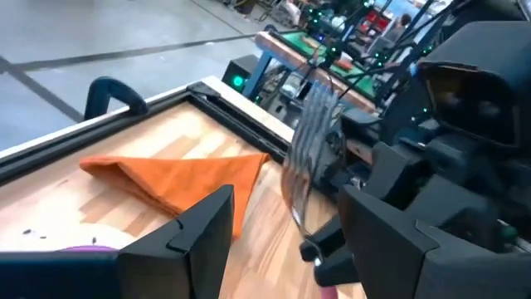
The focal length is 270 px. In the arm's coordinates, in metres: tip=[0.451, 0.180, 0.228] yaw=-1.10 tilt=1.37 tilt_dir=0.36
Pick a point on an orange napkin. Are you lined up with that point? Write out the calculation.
Orange napkin: pixel (178, 178)
Spot straight below the gripper: below the image
Gap right in the image ≈ -0.048 m
Gap up in the image ≈ 0.224 m
Image right, in the arm's axes = (cos(yaw), sin(yaw)) = (cos(-1.10), sin(-1.10)) = (0.454, -0.891)
Image up, in the arm's axes = (-sin(yaw), cos(yaw)) = (0.891, 0.454)
Move = gap right × image right + gap up × image up = -0.048 × (0.454, -0.891) + 0.224 × (0.891, 0.454) = (0.178, 0.144) m
Target = tip + move = (0.451, 0.180) + (0.178, 0.144) = (0.629, 0.324) m
Length of the move = √(0.178² + 0.144²) = 0.229 m
Lined up (within 0.02 m)? 0.229 ≥ 0.02, so no
